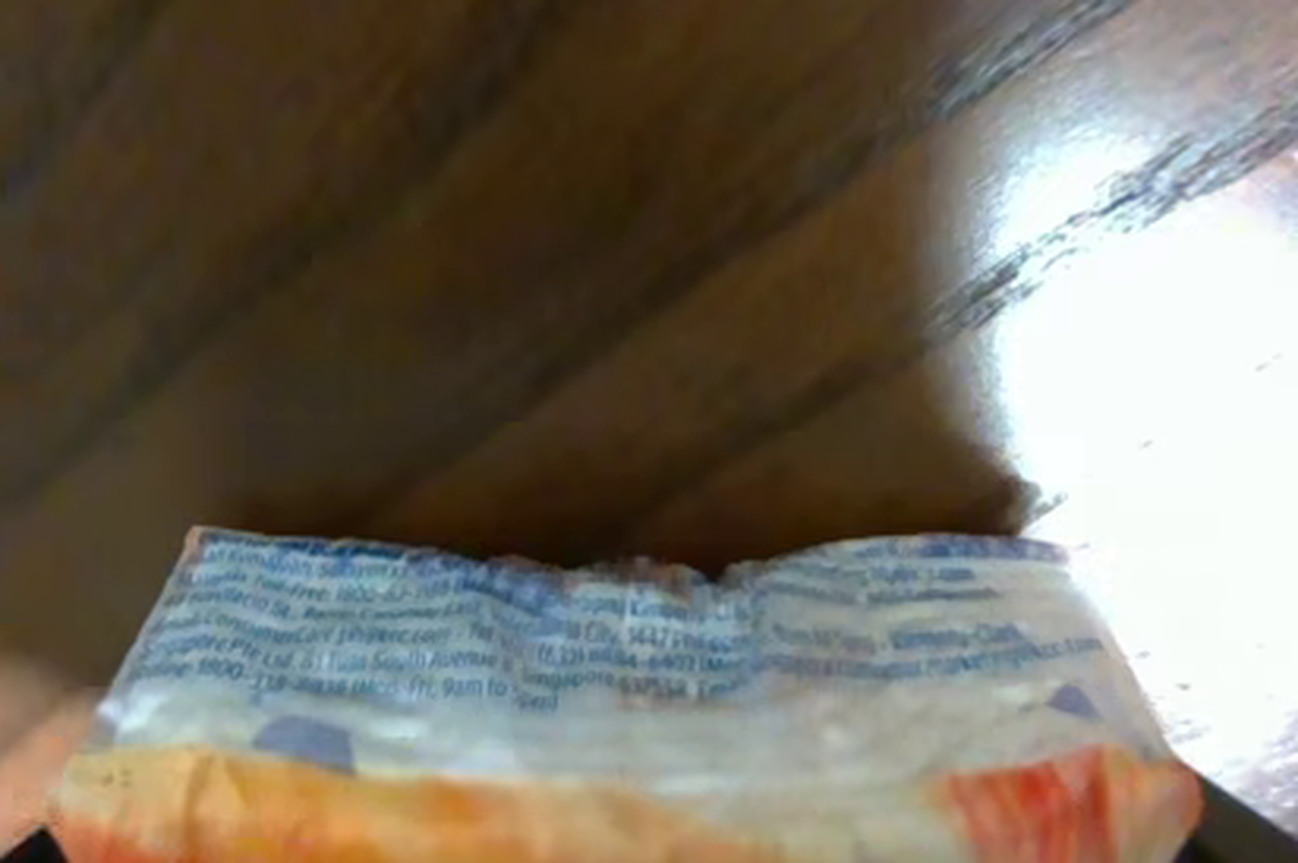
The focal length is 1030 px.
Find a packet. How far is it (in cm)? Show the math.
Location: (619, 748)
Edge pixels: (99, 746), (1167, 746)
Span in pixels = 1167 - 99 = 1068 px
Physical span ≈ 6.7 cm
Distance = focal length × physical span / span in pixels = 1030 × 6.7 / 1068 = 6.5 cm
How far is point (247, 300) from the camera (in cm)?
6.9
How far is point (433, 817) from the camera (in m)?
0.059
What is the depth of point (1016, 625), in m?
0.073
